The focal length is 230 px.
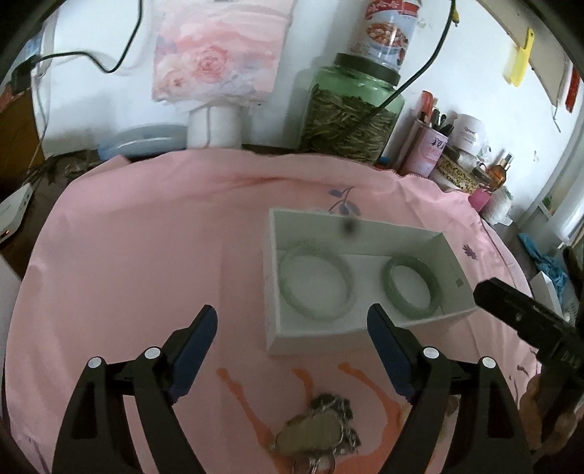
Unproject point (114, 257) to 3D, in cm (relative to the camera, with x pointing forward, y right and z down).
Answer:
(14.8, -15.3, 0.9)

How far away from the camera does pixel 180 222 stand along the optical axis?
0.616ft

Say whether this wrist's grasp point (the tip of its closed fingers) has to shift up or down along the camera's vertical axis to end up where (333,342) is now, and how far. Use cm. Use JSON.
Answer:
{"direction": "down", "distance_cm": 2.2}

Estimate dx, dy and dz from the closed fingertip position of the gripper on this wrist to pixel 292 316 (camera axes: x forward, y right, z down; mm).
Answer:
(30, 0, 16)

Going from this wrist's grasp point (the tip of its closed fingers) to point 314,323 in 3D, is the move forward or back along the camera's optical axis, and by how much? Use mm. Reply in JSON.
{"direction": "forward", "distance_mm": 30}

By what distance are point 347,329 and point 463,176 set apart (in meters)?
0.35

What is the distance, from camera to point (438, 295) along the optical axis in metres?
0.19

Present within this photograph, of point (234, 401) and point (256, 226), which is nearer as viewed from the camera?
point (234, 401)

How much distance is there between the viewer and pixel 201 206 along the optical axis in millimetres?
204

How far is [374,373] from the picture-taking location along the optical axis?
14.3 cm

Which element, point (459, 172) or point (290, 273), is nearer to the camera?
point (290, 273)

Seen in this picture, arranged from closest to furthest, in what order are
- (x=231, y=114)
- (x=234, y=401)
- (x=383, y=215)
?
(x=234, y=401)
(x=231, y=114)
(x=383, y=215)

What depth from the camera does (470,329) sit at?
18.2cm

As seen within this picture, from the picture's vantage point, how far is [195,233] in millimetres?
184

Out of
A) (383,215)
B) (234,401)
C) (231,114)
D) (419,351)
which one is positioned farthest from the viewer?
(383,215)

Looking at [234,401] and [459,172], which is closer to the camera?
[234,401]

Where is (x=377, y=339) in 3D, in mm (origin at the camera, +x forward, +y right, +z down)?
(91, 39, 42)

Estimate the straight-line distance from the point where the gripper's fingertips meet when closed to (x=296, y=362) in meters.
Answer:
0.04

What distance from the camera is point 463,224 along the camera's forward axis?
318 mm

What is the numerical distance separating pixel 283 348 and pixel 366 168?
22.0 centimetres

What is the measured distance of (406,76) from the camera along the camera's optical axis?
0.24 meters

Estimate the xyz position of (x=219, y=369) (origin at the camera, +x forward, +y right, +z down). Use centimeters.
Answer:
(12.4, -4.7, 7.8)

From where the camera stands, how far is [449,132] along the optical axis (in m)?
0.27

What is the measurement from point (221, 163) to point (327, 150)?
5.19 inches

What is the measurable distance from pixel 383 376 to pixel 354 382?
0.03 meters

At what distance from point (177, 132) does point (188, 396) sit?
32.5 centimetres

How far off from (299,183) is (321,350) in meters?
0.17
